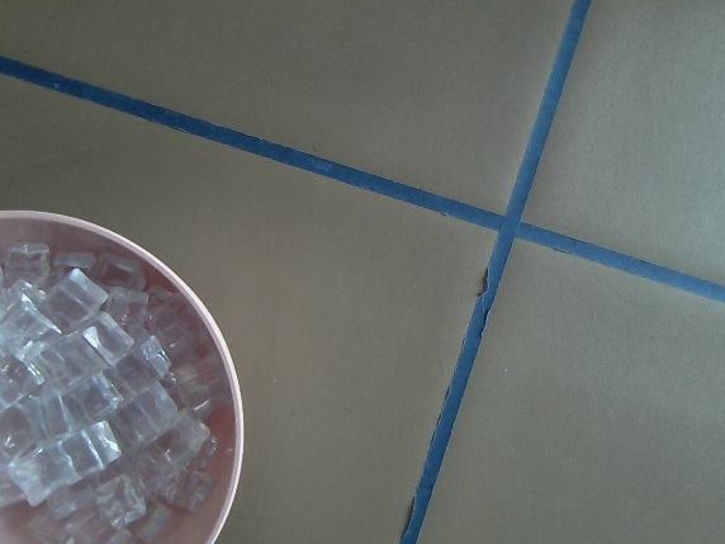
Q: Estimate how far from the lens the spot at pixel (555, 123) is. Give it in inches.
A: 14.5 inches
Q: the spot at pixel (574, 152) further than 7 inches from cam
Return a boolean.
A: true
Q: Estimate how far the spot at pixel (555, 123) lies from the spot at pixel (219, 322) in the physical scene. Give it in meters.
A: 0.243 meters
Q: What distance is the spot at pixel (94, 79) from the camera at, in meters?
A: 0.353 meters
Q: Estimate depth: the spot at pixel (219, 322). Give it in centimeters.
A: 36.1 centimeters
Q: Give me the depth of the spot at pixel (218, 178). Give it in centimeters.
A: 35.8 centimeters
